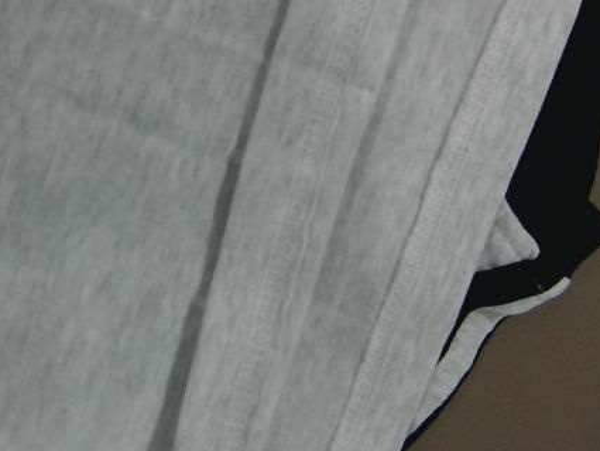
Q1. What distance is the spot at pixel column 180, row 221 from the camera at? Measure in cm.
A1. 16.6 cm

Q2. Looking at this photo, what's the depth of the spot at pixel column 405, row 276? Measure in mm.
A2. 191 mm

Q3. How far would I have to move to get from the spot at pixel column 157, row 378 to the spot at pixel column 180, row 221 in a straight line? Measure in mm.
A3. 43 mm

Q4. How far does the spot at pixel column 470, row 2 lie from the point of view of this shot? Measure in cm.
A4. 17.6 cm

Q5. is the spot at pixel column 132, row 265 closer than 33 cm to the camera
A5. Yes

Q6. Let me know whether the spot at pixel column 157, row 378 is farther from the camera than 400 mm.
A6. No

